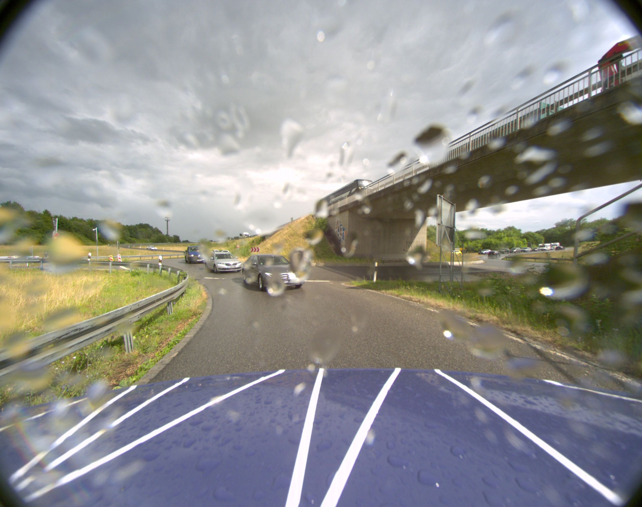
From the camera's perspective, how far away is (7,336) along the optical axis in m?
4.99

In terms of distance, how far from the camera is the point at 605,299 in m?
4.44

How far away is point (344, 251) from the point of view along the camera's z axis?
1037 inches

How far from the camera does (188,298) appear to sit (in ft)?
24.8

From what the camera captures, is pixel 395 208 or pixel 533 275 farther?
pixel 395 208

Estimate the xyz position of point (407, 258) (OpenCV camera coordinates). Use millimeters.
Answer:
(10365, 315, 27499)

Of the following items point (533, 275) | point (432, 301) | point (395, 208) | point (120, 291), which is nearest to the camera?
point (432, 301)

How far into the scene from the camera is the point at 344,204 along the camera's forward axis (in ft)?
87.6

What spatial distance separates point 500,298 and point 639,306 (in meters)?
2.34

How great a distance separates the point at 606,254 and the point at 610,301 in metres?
1.55

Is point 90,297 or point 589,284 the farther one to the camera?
point 90,297

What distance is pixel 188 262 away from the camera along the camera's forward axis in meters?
26.6

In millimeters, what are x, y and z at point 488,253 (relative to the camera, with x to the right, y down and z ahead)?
(40771, -515, 55428)

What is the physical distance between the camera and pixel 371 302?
7.33 metres

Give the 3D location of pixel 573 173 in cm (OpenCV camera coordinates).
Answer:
(1187, -388, 1066)

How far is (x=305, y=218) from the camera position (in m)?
34.0

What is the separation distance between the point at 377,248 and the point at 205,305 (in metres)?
22.5

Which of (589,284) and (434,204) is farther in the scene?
(434,204)

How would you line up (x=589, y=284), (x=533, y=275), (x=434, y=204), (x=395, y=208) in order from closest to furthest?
(x=589, y=284) → (x=533, y=275) → (x=434, y=204) → (x=395, y=208)

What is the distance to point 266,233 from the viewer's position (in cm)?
7677

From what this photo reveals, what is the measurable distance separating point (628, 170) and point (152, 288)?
74.8 feet

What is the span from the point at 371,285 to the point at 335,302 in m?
3.97

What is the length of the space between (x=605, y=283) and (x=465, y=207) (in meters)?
17.7
